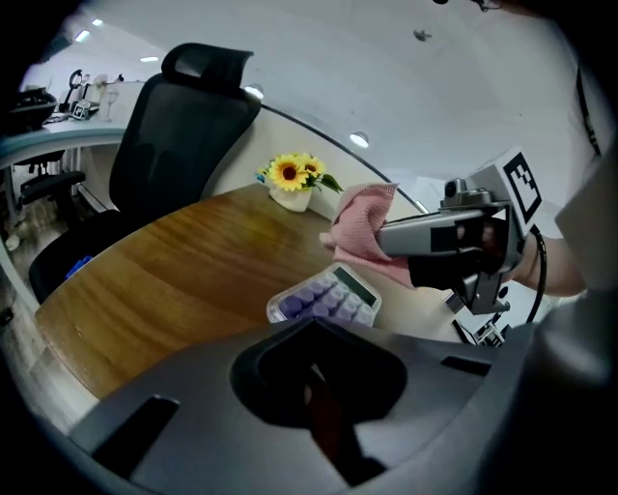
What's the z-distance of the calculator at column 323, row 298 from the camera?
A) 6.6 centimetres B) 14.7 centimetres C) 9.8 centimetres D) 4.4 centimetres
-> B
Looking at this photo, what's the depth of pixel column 206, row 189?
A) 103.4 centimetres B) 35.9 centimetres C) 51.1 centimetres D) 72.7 centimetres
-> C
As seen in the photo, which lies farther from the camera: pixel column 302, row 202 or pixel column 249, row 303?
A) pixel column 302, row 202 B) pixel column 249, row 303
-> A
Please verify whether the lens is less than 7 centimetres from pixel column 209, row 253.
A) No B) Yes
-> A
Find the distance between pixel column 282, row 304 and the camera.
A) 3.4 centimetres B) 6.3 centimetres C) 1.8 centimetres D) 11.7 centimetres
-> D
